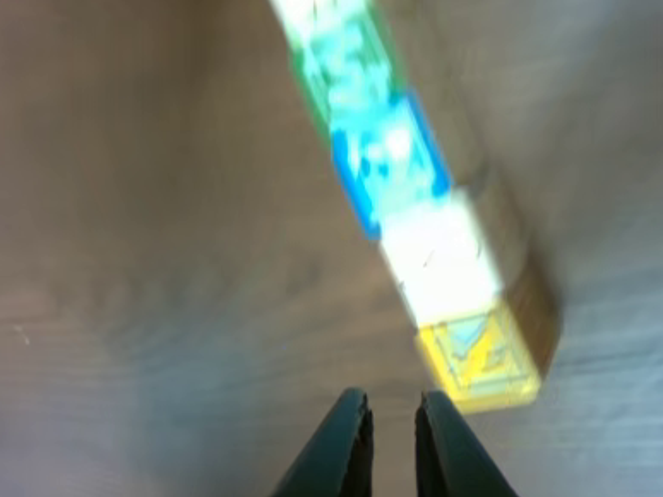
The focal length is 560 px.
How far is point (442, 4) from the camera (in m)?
0.169
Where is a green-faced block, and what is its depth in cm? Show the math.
Location: (345, 64)
Opposite edges: (325, 30), (368, 108)
Apparent span = sqrt((368 - 325)^2 + (108 - 30)^2) = 89 px
Actual span: about 2.5 cm
Depth = focal length * actual span / apparent span = 560 * 2.5 / 89 = 15.7 cm
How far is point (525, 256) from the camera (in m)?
0.178
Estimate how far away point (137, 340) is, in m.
0.287
